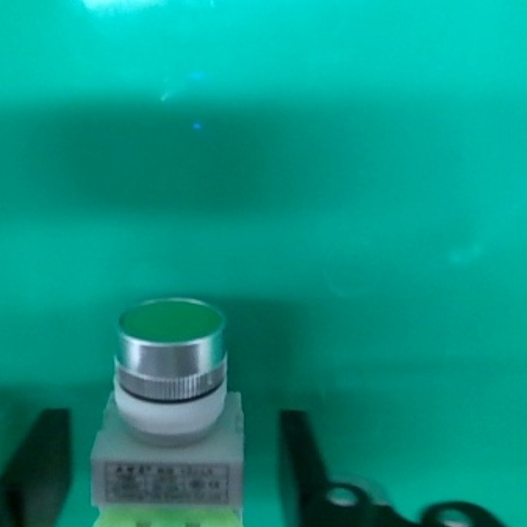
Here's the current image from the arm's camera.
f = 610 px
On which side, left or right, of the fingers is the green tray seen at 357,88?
Right
